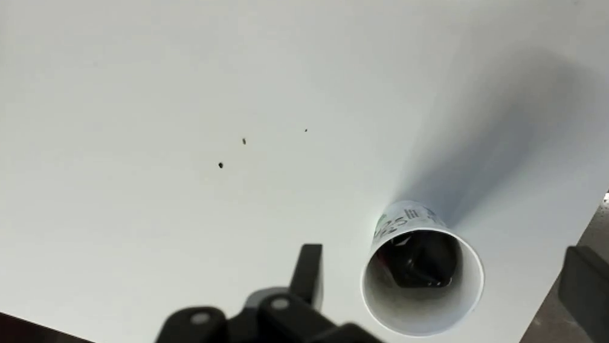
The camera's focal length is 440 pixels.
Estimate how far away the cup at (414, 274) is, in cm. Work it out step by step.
Actual size: about 9.6 cm
Endpoints: (375, 319), (453, 232)
Apparent size = sqrt((453 - 375)^2 + (319 - 232)^2) = 117 px
Depth = focal length * actual size / apparent size = 440 * 9.6 / 117 = 36.1 cm
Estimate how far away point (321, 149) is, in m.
0.402
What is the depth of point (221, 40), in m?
0.373
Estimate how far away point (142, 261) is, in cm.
43.8
